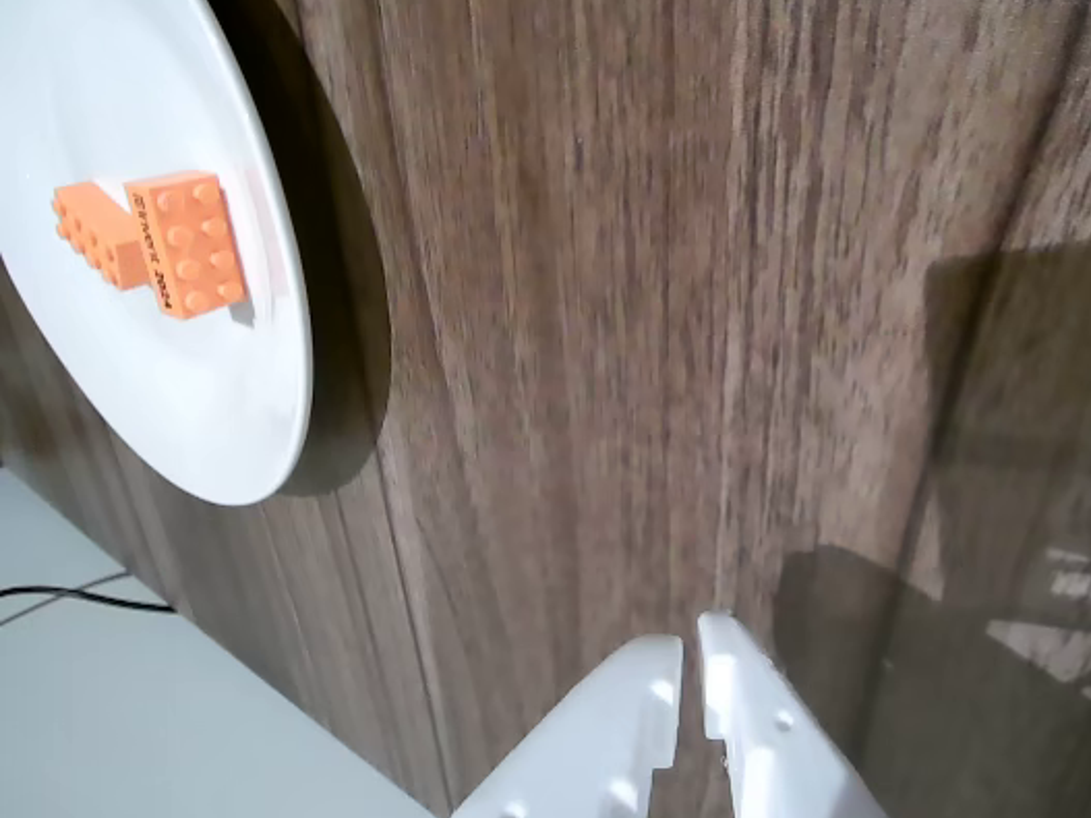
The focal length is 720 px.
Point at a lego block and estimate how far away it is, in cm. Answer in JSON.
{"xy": [187, 241], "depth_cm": 18.1}
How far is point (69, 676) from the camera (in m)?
0.396
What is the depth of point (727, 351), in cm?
13.1
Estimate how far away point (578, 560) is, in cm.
17.9
